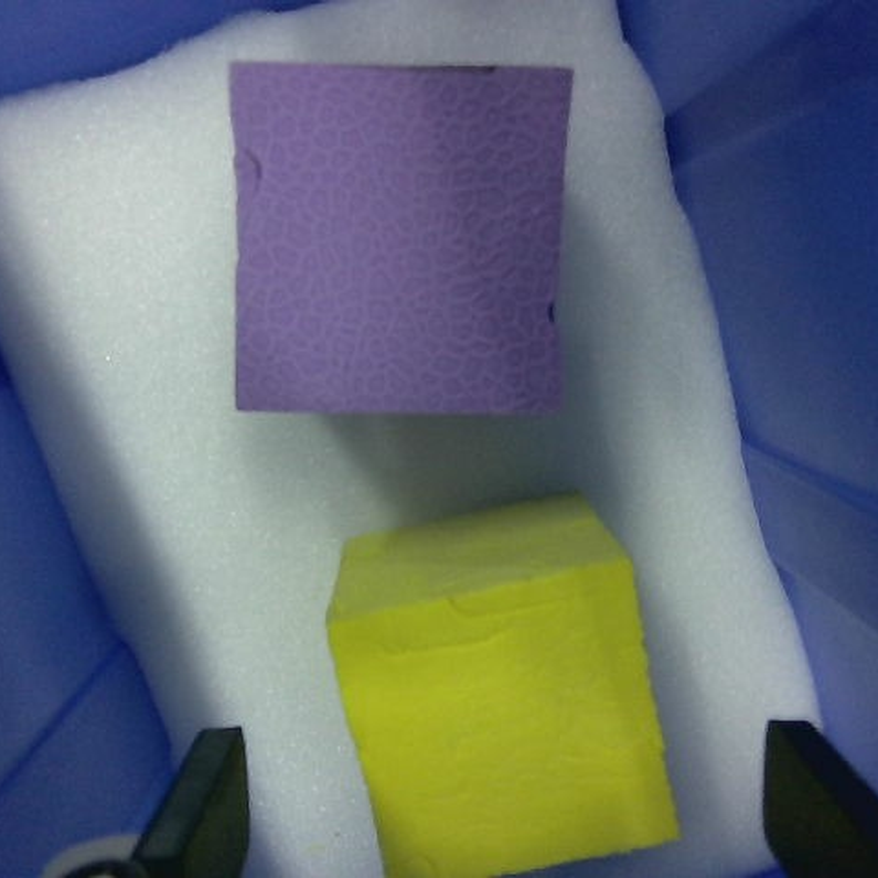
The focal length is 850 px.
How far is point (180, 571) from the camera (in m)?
0.22
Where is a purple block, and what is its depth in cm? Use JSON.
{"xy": [401, 240], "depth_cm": 14.8}
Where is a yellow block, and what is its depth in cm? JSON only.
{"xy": [500, 703], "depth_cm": 16.5}
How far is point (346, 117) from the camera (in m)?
0.14
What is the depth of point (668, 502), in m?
0.22
